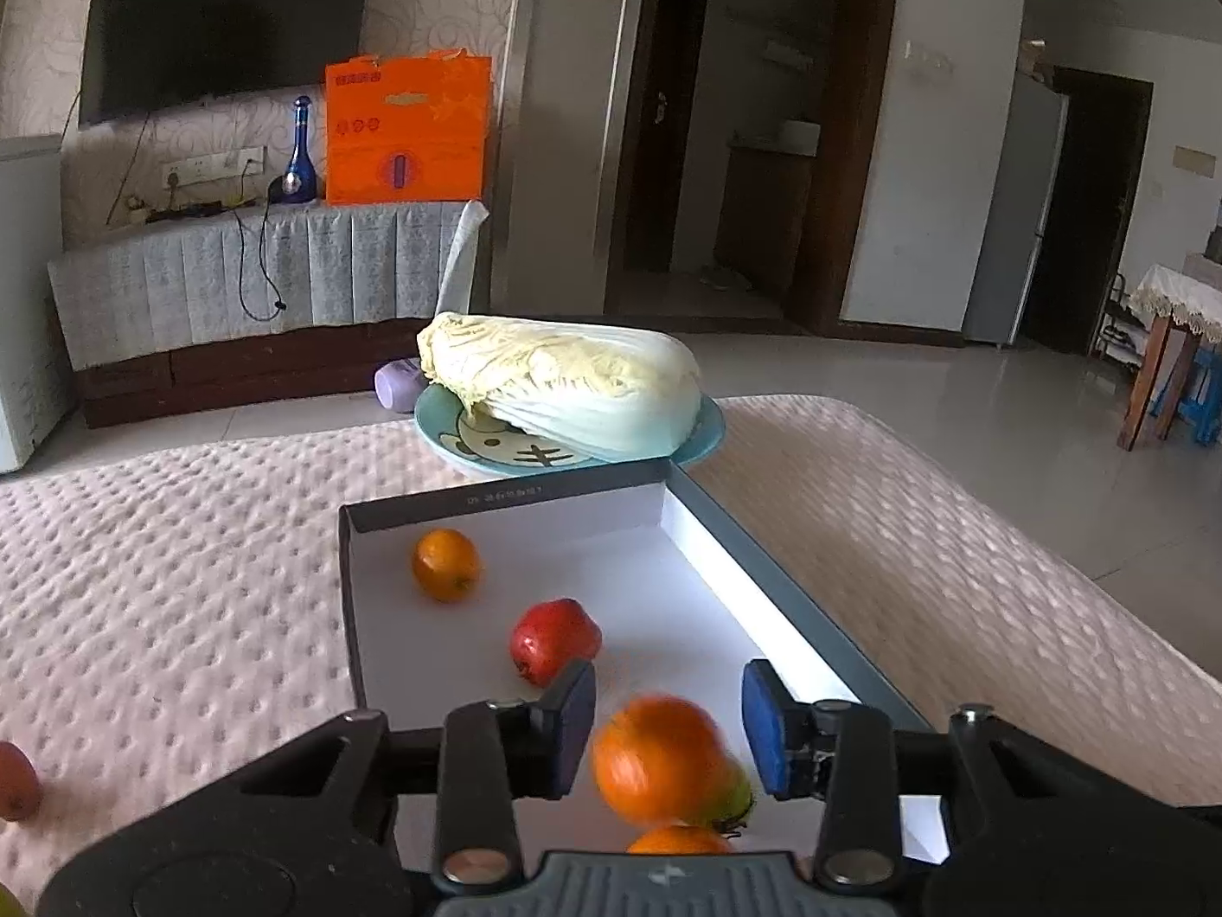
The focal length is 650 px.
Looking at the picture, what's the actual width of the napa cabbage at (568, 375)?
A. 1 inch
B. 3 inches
B
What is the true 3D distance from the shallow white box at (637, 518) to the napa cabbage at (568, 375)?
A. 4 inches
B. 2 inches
A
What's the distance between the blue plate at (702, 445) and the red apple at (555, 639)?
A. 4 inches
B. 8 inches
B
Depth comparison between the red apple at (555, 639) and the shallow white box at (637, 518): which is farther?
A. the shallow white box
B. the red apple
A
